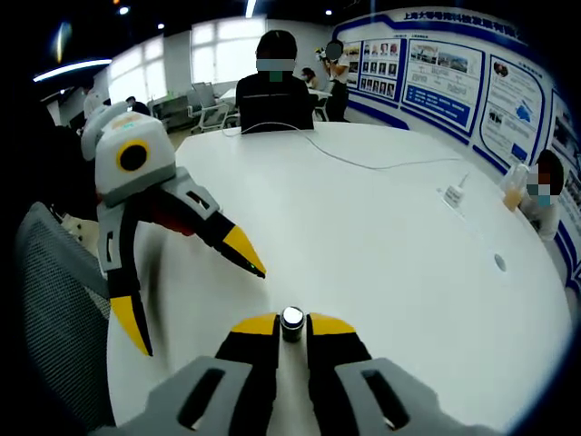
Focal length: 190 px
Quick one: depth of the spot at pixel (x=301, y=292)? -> About 17.7 centimetres
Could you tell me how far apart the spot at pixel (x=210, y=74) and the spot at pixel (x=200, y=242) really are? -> About 469.1 centimetres
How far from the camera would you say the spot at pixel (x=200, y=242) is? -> About 21.8 centimetres
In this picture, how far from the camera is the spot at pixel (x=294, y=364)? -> About 12.6 centimetres
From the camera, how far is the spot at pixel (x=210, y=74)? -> About 297.2 centimetres
